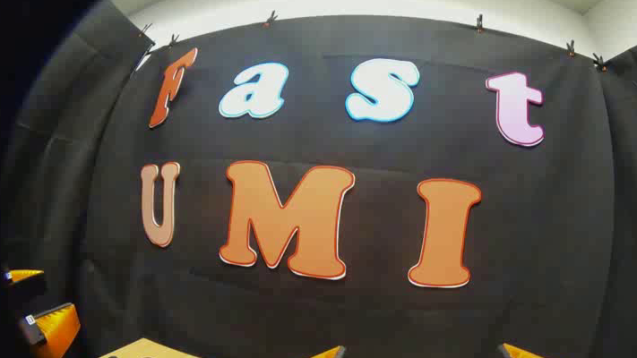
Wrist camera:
**Question:** Along the viewing direction, how far away is the point at (468, 314)? A rough figure will do. Don't use digits.
**Answer:** fifty-eight centimetres

**Question:** Estimate depth: the point at (353, 184). A rough figure will do. Don't use digits.
**Answer:** seventy centimetres

**Question:** the camera and the point at (266, 294) less than 38 centimetres apart? True or false?
**Answer:** false

**Question:** 140 centimetres: is the point at (590, 200) farther than that from the camera? True or false?
**Answer:** false

**Question:** Please tell me the depth of the point at (271, 108) as seen from the camera. A rough figure will do. Don't use digits.
**Answer:** eighty-three centimetres

